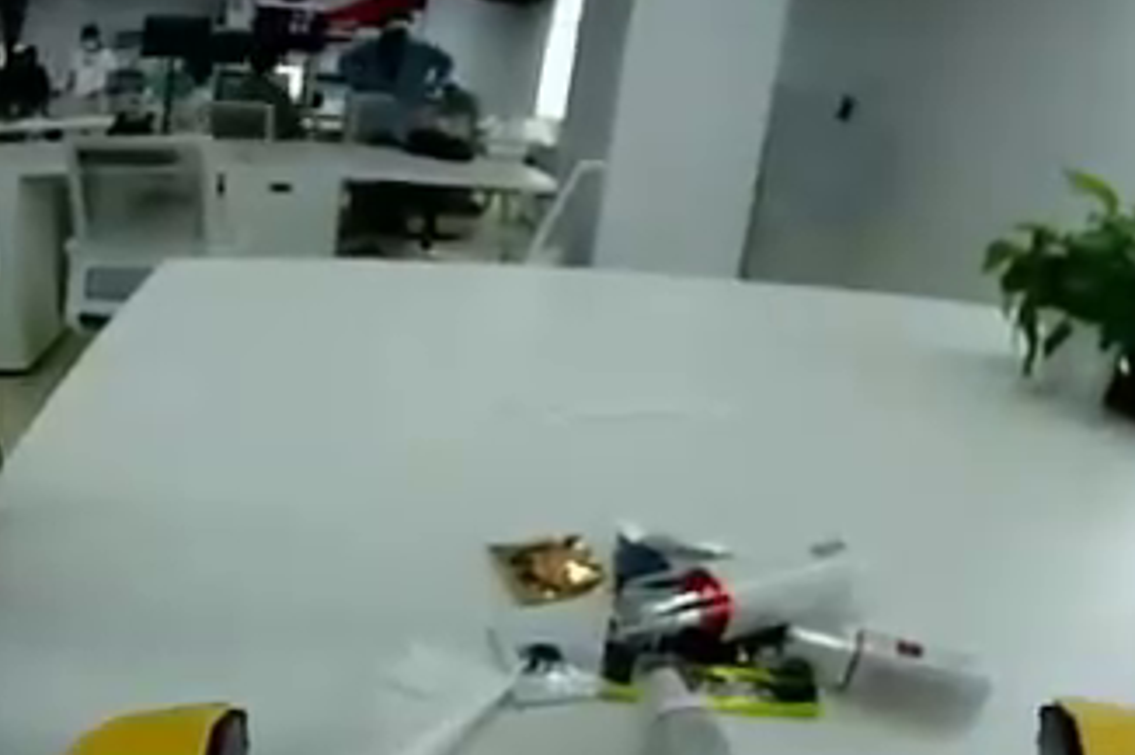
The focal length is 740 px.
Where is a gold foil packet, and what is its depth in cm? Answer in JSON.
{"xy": [548, 572], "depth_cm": 44.3}
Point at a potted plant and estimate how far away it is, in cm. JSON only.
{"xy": [1091, 287], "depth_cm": 92.9}
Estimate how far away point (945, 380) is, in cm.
100.5
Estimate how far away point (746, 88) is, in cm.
301.5
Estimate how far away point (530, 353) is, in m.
0.828
